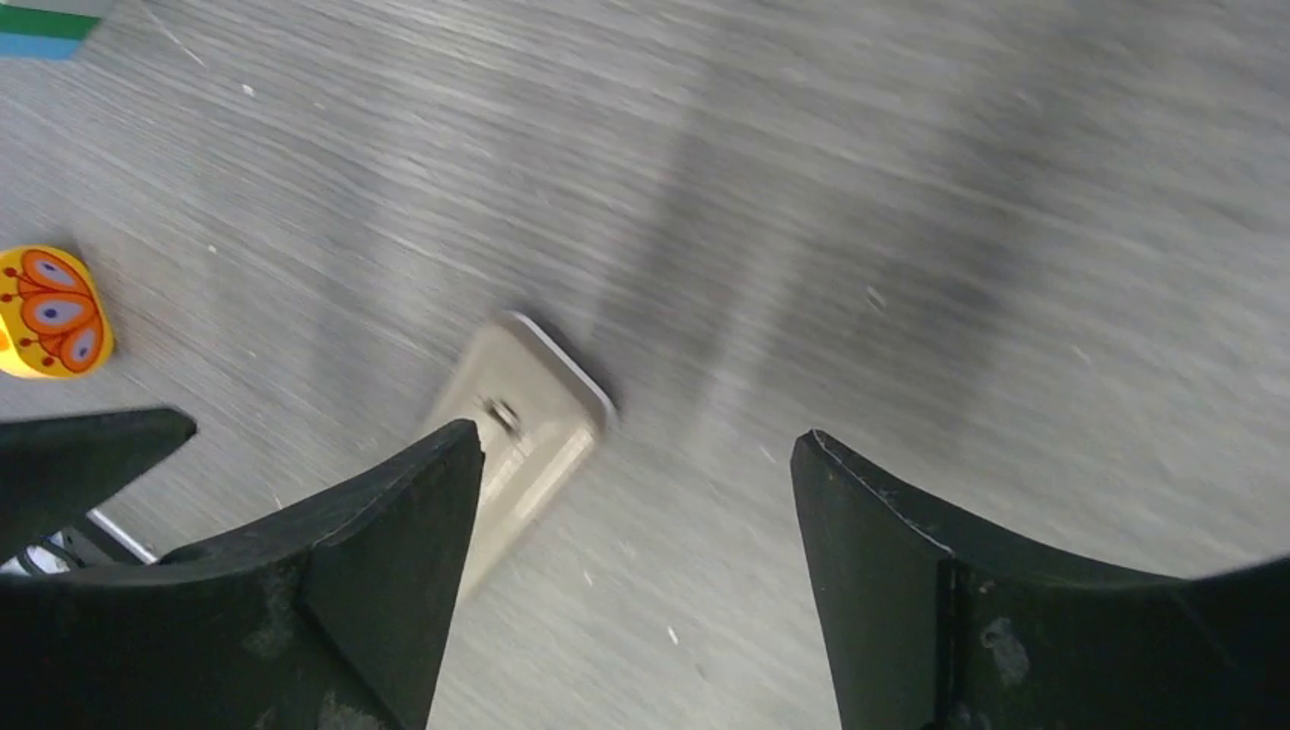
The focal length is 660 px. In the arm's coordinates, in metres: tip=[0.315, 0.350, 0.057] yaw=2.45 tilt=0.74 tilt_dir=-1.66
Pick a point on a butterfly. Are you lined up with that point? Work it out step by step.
Butterfly: at (60, 312)
Going straight down, the gripper lands at: (706, 390)
Gap right in the image: about -0.323 m
Gap up in the image: about -0.007 m (measured in the arm's xy plane; from this camera angle, the point appears above the landing spot)
Image right, in the arm's axes = (cos(yaw), sin(yaw)) = (cos(2.45), sin(2.45)) = (-0.770, 0.638)
Image up, in the arm's axes = (-sin(yaw), cos(yaw)) = (-0.638, -0.770)
Move = gap right * image right + gap up * image up = -0.323 * (-0.770, 0.638) + (-0.007) * (-0.638, -0.770) = (0.253, -0.201) m
New position = tip + move = (0.315, 0.350) + (0.253, -0.201) = (0.568, 0.149) m
Length of the move = sqrt(0.253^2 + (-0.201)^2) = 0.323 m
Lined up (within 0.02 m)? 0.323 >= 0.02, so no
